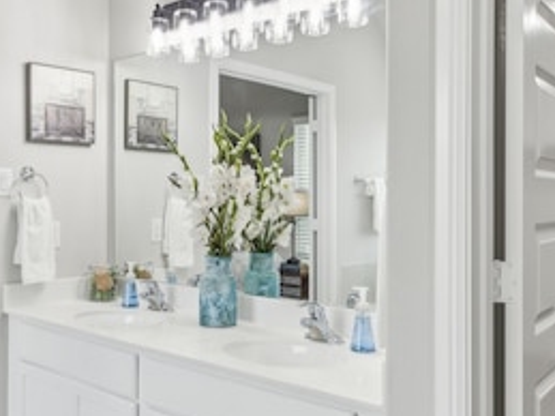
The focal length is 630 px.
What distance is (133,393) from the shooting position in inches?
82.0

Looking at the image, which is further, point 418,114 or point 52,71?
point 52,71

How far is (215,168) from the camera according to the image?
2.35 meters

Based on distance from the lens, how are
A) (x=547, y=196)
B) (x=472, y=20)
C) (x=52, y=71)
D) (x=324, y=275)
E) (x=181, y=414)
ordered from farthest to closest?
(x=52, y=71)
(x=324, y=275)
(x=181, y=414)
(x=547, y=196)
(x=472, y=20)

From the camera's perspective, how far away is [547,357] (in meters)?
1.66

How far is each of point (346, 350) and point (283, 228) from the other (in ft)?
1.75

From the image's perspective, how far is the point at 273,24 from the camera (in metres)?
2.41

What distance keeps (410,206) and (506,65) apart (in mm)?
383

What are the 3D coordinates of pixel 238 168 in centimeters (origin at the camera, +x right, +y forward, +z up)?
(-16, 240, 15)

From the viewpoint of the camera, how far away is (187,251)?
9.22 ft

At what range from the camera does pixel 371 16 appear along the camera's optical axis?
220cm

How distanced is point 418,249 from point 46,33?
2115 millimetres

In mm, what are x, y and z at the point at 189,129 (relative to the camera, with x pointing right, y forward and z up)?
(-397, 2747, 345)

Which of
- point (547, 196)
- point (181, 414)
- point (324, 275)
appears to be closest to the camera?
point (547, 196)

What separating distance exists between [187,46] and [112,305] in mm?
1198

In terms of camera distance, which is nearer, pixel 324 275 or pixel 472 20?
pixel 472 20

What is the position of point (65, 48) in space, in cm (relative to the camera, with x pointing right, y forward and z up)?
(-100, 284, 75)

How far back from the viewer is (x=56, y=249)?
9.13 ft

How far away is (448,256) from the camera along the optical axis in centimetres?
135

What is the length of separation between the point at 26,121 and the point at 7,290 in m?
0.75

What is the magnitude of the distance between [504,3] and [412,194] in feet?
1.57

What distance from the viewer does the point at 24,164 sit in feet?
8.82

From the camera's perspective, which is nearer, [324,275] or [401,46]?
[401,46]
